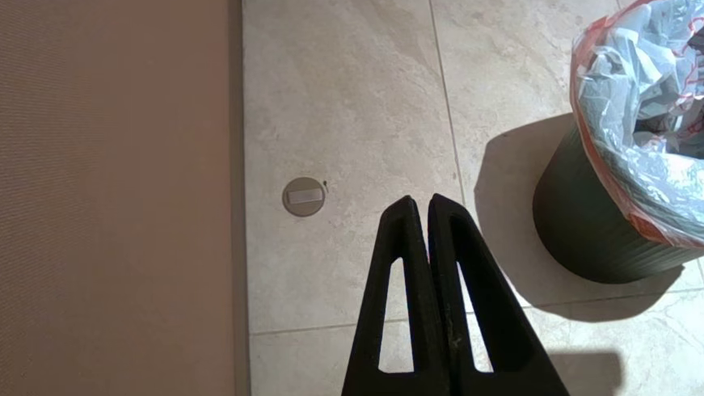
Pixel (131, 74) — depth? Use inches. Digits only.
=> 17.5
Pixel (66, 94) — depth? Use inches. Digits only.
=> 15.4
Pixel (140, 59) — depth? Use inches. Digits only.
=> 18.2
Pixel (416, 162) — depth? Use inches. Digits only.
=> 29.9
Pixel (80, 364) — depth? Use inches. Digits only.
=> 12.4
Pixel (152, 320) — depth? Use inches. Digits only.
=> 16.1
